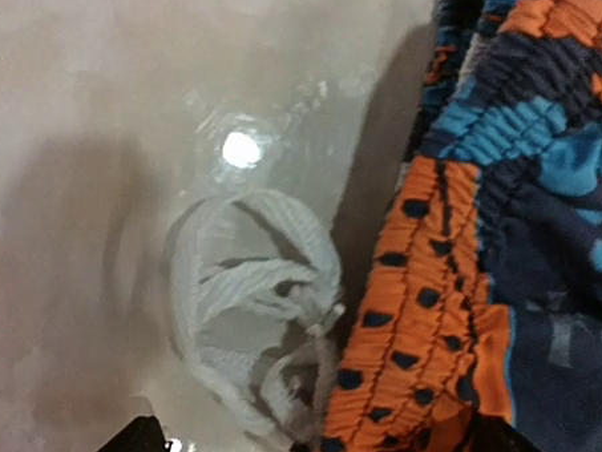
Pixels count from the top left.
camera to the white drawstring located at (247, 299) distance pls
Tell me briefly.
The depth of the white drawstring located at (247, 299) is 0.111 meters.
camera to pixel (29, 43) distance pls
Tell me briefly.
The depth of pixel (29, 43) is 0.090 meters.
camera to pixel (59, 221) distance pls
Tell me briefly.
The depth of pixel (59, 221) is 0.096 meters.
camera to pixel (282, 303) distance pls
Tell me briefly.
The depth of pixel (282, 303) is 0.113 meters.
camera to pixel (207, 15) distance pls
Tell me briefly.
The depth of pixel (207, 15) is 0.102 meters.
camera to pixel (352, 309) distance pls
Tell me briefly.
The depth of pixel (352, 309) is 0.118 meters.
